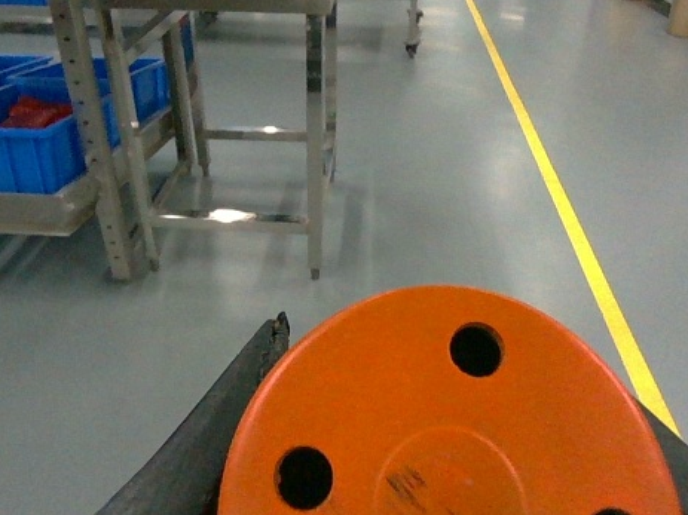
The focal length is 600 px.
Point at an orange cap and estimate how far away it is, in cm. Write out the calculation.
Location: (450, 426)
Edge pixels: (242, 414), (644, 414)
Size in pixels = 644 − 242 = 402 px
Real size ≈ 4.6 cm
Depth = focal length × real size / size in pixels = 600 × 4.6 / 402 = 6.9 cm
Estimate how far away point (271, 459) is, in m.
0.066
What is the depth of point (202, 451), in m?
0.068
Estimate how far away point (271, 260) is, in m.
1.784
